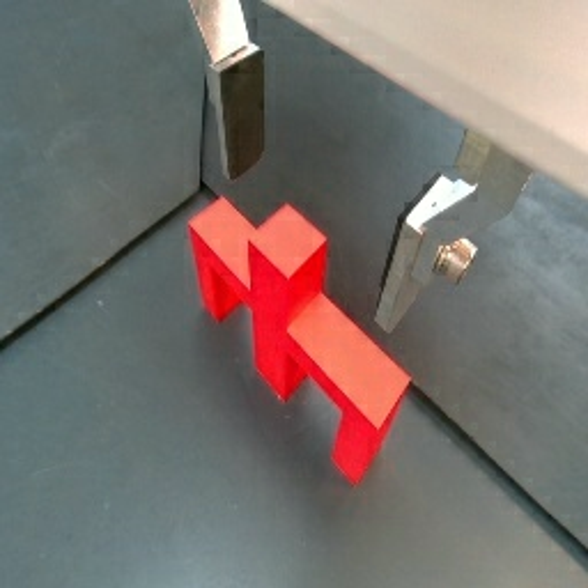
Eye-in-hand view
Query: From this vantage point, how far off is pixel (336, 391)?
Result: Around 0.189 meters.
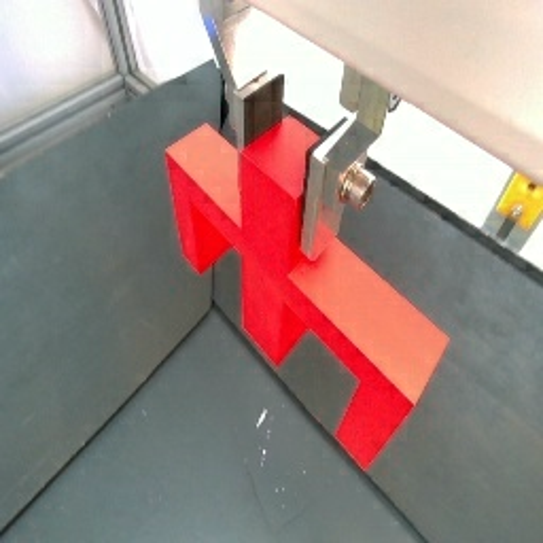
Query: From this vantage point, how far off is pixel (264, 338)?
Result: Around 0.196 meters.
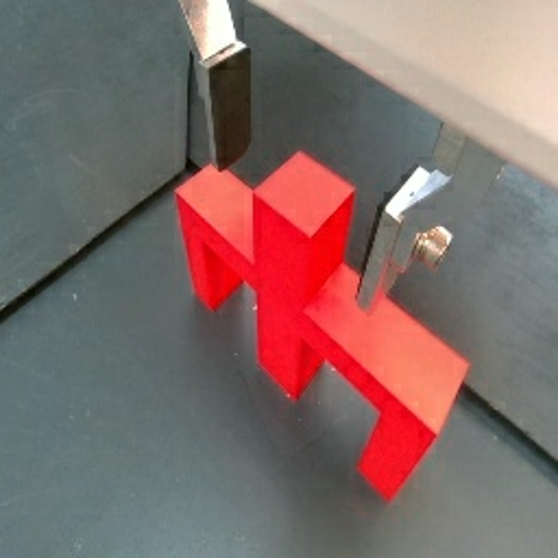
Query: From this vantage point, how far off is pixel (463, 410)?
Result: Around 0.200 meters.
